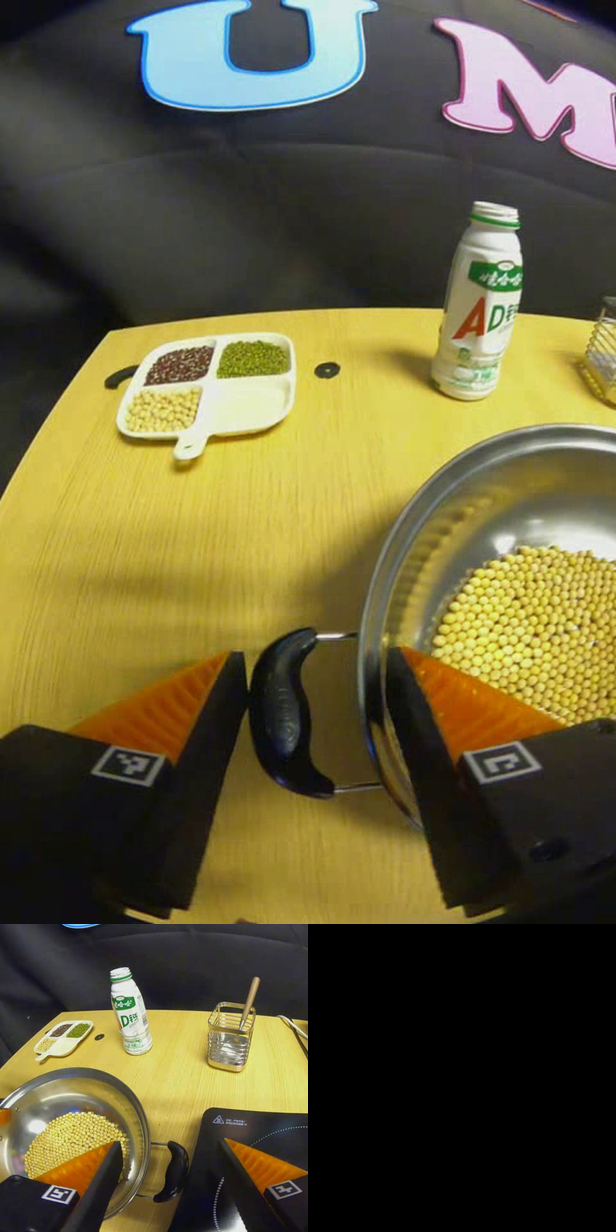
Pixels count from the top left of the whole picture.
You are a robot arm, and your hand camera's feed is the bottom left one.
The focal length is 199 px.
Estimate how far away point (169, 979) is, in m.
0.639
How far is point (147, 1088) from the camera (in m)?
0.353
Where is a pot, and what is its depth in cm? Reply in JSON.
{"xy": [61, 1091], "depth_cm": 27.5}
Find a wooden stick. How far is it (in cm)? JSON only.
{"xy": [250, 1000], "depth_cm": 35.0}
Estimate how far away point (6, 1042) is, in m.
0.706
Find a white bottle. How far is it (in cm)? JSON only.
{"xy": [130, 1011], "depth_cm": 36.0}
